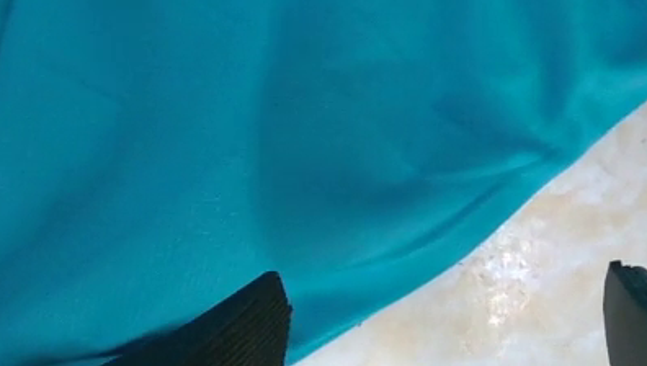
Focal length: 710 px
Need to know how much deeper point (525, 200) is than point (12, 7).
[A] 3.0 cm
[B] 5.2 cm
Answer: A
Compared with point (497, 340), is point (174, 152) farther from the camera?
[A] Yes
[B] No
Answer: B
Guess how far point (546, 77) is from the lens.
[A] 21.0 cm
[B] 9.9 cm
[C] 2.2 cm
[D] 4.7 cm
Answer: A
Let me know the depth of point (468, 71).
[A] 11.7 cm
[B] 6.6 cm
[C] 20.8 cm
Answer: C
Point (379, 191): less than 50 cm from camera?
[A] Yes
[B] No
Answer: A
How much is the distance from point (497, 340) to point (525, 200)?
[A] 7.5 cm
[B] 5.1 cm
Answer: B
